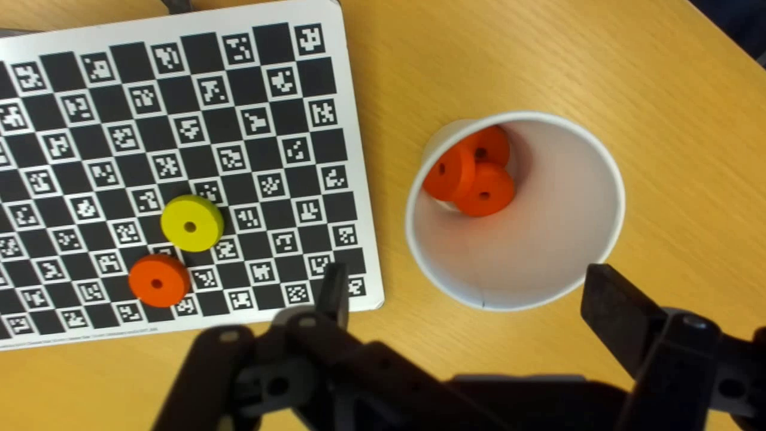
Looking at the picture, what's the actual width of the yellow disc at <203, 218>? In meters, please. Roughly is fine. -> About 0.04 meters.
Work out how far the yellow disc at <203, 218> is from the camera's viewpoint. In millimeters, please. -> About 270 millimeters.
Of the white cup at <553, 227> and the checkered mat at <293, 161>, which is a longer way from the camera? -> The checkered mat.
